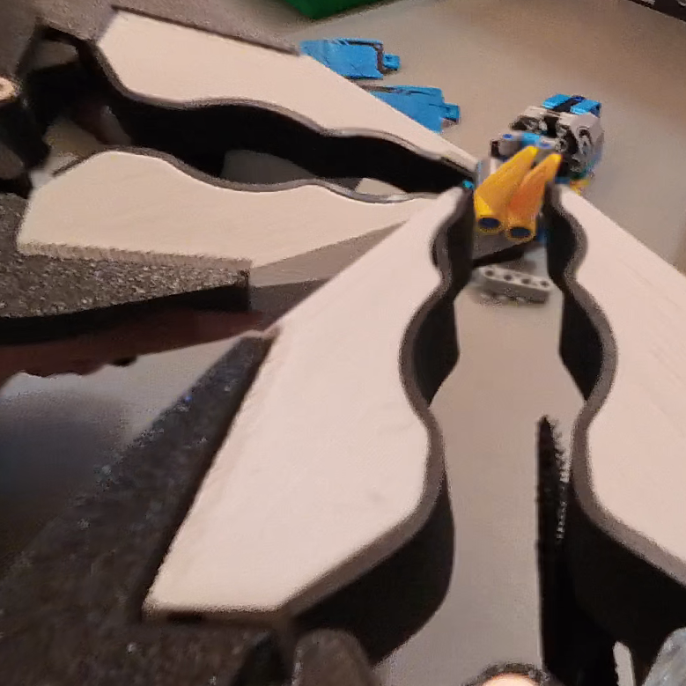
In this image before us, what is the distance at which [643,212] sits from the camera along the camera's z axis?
1.064 feet

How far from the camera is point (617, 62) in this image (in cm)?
42.7

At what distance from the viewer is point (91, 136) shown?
185mm

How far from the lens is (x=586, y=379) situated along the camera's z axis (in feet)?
0.332

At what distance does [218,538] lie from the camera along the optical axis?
0.076m

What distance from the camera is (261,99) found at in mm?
164

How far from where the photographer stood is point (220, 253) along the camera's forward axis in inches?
5.85

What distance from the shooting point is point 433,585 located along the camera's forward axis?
7.8 cm

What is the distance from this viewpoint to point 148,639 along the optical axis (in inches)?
2.75
